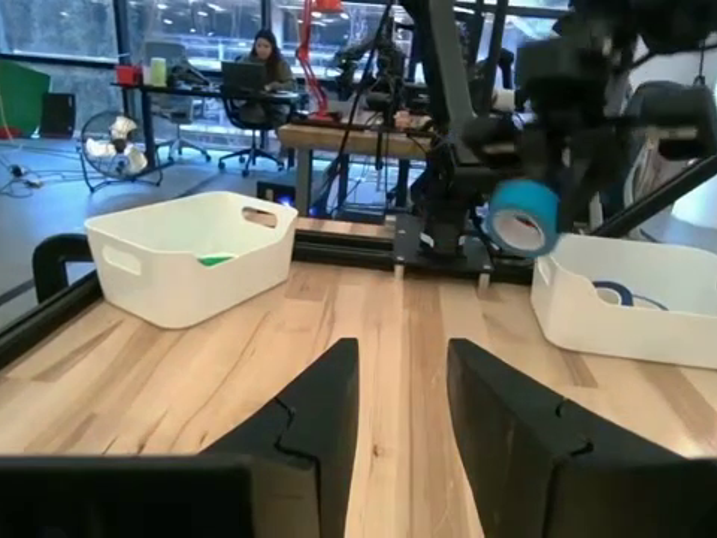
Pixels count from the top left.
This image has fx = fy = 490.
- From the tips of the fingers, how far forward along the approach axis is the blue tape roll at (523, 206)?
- 27.1 cm.
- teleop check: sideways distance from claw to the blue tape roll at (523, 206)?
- Right 11.3 cm.
